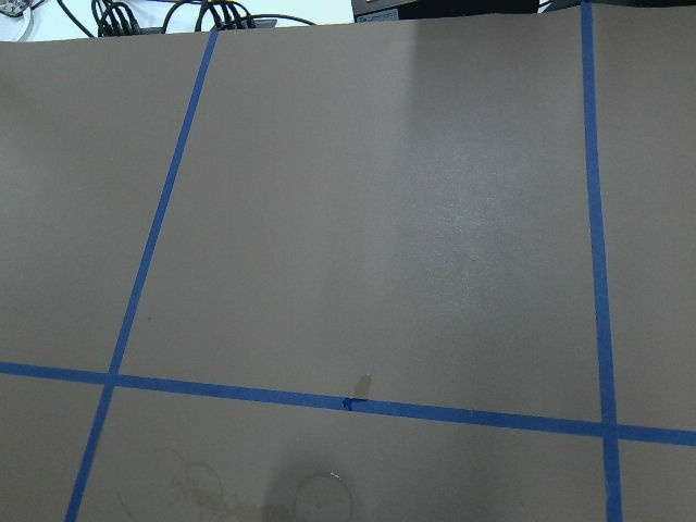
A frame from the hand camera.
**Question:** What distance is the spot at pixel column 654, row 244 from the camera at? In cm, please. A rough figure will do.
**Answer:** 40 centimetres

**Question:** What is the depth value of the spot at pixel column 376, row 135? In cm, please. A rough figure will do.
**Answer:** 48 centimetres

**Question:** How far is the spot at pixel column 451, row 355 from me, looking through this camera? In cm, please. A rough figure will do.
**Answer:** 39 centimetres

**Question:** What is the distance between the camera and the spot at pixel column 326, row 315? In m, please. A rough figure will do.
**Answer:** 0.42 metres

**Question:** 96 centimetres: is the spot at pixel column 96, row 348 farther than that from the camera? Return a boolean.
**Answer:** false

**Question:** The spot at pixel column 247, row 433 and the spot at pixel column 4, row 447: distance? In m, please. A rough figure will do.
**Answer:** 0.22 metres

